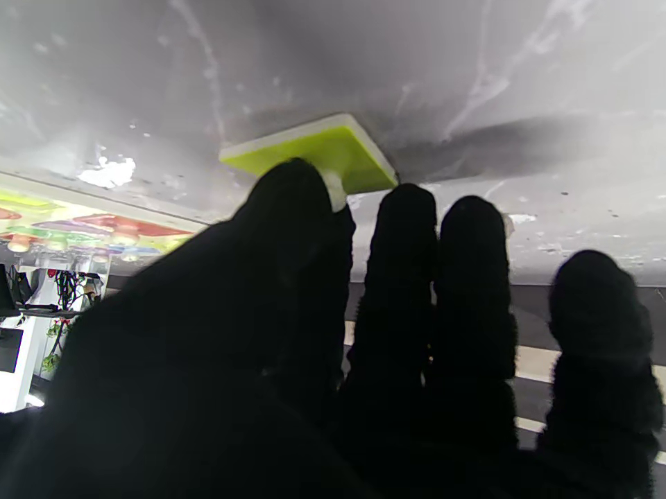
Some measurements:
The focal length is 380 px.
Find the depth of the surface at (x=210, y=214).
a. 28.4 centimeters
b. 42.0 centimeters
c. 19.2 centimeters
c. 19.2 centimeters
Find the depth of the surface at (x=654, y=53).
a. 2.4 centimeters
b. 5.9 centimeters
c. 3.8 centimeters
b. 5.9 centimeters
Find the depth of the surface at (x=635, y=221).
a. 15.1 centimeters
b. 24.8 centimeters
a. 15.1 centimeters
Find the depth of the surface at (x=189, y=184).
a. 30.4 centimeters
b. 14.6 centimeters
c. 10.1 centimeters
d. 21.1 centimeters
b. 14.6 centimeters
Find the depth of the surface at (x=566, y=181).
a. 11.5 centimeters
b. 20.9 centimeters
a. 11.5 centimeters
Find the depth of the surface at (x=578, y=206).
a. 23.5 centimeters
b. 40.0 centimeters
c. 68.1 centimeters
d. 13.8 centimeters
d. 13.8 centimeters
